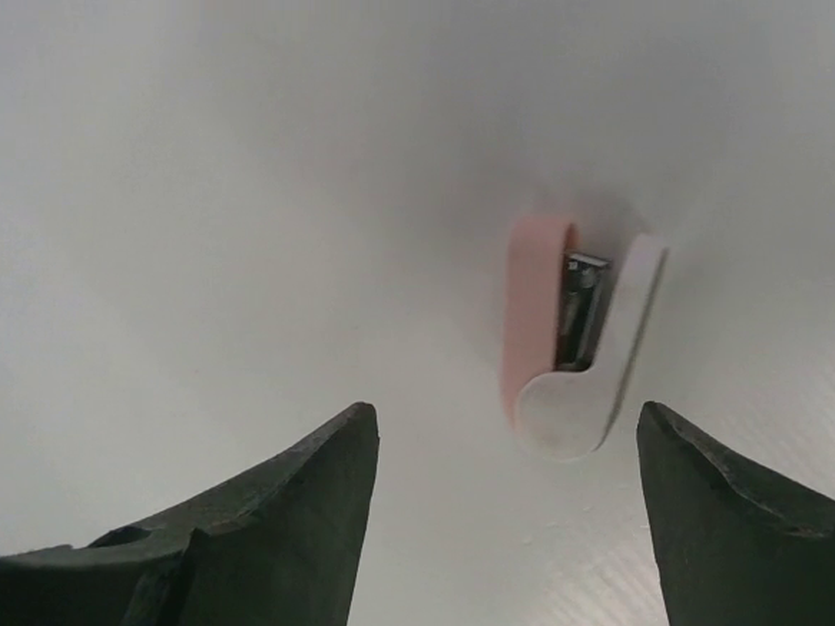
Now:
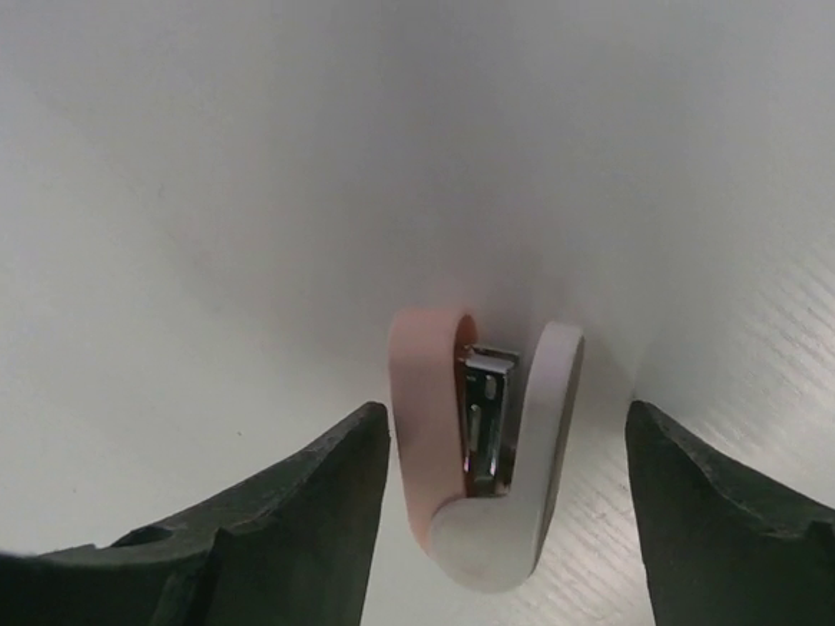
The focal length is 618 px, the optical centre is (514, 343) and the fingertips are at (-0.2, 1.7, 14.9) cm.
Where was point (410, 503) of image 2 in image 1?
[504, 376]
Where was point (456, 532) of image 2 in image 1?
[540, 403]
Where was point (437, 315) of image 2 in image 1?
[549, 222]
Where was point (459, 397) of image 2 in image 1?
[562, 282]
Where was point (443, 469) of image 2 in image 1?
[537, 347]
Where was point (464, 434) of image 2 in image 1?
[560, 317]
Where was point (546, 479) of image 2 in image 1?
[627, 356]
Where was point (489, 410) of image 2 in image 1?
[585, 296]
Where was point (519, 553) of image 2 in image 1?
[594, 422]
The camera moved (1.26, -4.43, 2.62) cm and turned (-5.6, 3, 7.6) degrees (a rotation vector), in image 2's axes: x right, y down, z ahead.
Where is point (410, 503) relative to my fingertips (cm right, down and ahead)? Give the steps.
Match in image 1: (504, 376)
Lens distortion: small
Corrected for the turn = (504, 376) rotated by (5.6, -3, -7.6) degrees = (472, 319)
Shift in y = 319 - 503 = -184 px
Pixels from centre = 319 - 343 = -24 px
Depth = (focal length · move down - pixels from centre · move ahead) / shift = (618 · (-4.43) - (-24) · 2.62) / (-184) = (-2737.74 - (-62.88)) / (-184) = -2674.86 / (-184) = 14.5 cm
Right of the camera = (x - centre x) · depth / focal length = (410 - 514) · 14.5 / 618 = -2.4 cm
Down from the camera = (y - centre y) · depth / focal length = (503 - 343) · 14.5 / 618 = 3.8 cm
From the fingertips = (right, down, depth) - fingertips = (-2.4, 3.8, 14.5) - (-0.2, 1.7, 14.9) = (-2.2, 2.1, -0.4) cm
Between the fingers? maybe
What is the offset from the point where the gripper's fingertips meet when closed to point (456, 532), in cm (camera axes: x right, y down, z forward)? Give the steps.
Match in image 1: (540, 403)
Lens distortion: small
Corrected for the turn = (540, 403) rotated by (5.6, -3, -7.6) degrees = (511, 341)
Shift in y = 341 - 532 = -191 px
Pixels from centre = 341 - 343 = -2 px
Depth = (focal length · move down - pixels from centre · move ahead) / shift = (618 · (-4.43) - (-2) · 2.62) / (-191) = (-2737.74 - (-5.24)) / (-191) = -2732.5 / (-191) = 14.3 cm
Right of the camera = (x - centre x) · depth / focal length = (456 - 514) · 14.3 / 618 = -1.3 cm
Down from the camera = (y - centre y) · depth / focal length = (532 - 343) · 14.3 / 618 = 4.4 cm
From the fingertips = (right, down, depth) - fingertips = (-1.3, 4.4, 14.3) - (-0.2, 1.7, 14.9) = (-1.1, 2.7, -0.6) cm
Between the fingers? maybe
